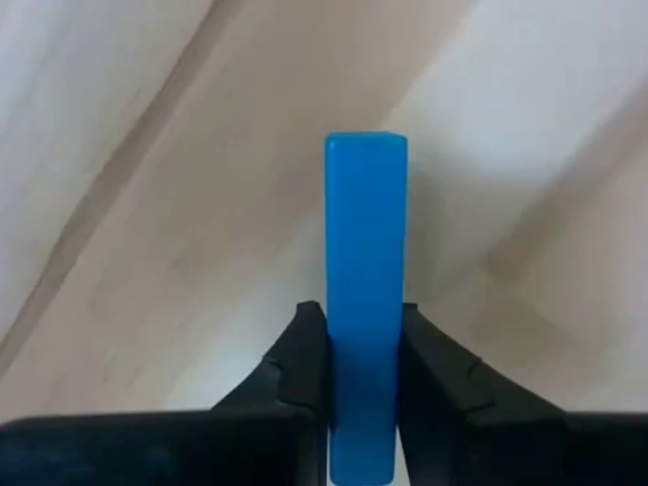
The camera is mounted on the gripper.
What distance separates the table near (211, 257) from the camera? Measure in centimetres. 12.1
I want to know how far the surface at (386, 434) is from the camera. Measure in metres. 0.091
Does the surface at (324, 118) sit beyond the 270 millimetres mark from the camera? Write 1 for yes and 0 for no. 0
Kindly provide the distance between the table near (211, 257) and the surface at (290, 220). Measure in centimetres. 2.5
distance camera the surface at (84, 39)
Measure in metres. 0.107
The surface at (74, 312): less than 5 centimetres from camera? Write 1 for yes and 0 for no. 0
